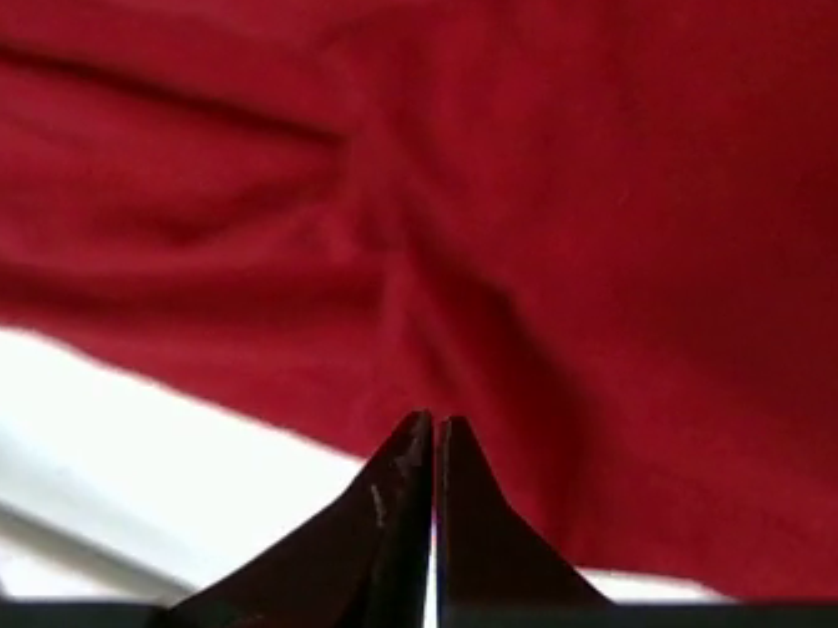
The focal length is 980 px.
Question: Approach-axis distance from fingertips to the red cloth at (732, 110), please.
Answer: 1.5 in

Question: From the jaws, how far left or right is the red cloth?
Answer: right 1.8 in

